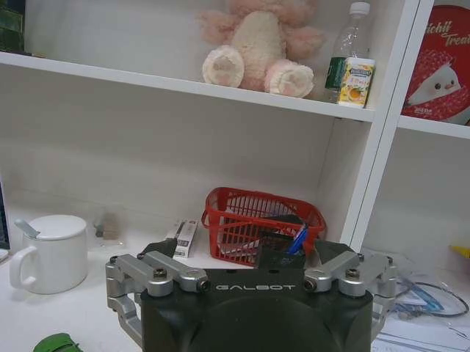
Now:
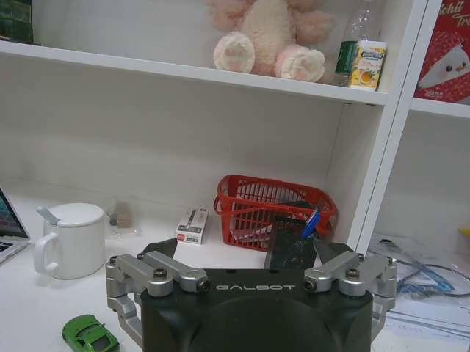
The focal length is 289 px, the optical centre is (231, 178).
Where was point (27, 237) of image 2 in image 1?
[9, 248]
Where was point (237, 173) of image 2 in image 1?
[227, 185]
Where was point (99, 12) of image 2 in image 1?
[92, 22]
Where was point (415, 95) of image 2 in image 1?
[403, 113]
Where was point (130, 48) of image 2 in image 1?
[122, 59]
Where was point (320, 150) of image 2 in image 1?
[311, 164]
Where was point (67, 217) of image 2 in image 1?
[47, 230]
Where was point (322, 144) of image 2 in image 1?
[313, 157]
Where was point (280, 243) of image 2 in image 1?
[266, 260]
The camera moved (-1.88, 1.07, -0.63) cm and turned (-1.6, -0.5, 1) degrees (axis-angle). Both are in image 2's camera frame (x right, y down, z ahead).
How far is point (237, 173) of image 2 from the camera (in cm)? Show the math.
In image 1: (227, 185)
Lens distortion: small
With the camera's turn undone = (227, 185) rotated by (1.6, 0.5, -1) degrees = (230, 177)
Disparity in x = 230 − 237 = -7 px, too small to triangulate
Depth by eye ≈ 74.5 cm
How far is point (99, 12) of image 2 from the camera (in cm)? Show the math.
In image 1: (92, 22)
Lens distortion: small
With the camera's turn undone = (92, 22) rotated by (1.6, 0.5, -1) degrees = (90, 15)
Disparity in x = 90 − 99 = -9 px, too small to triangulate
Depth by eye ≈ 67.3 cm
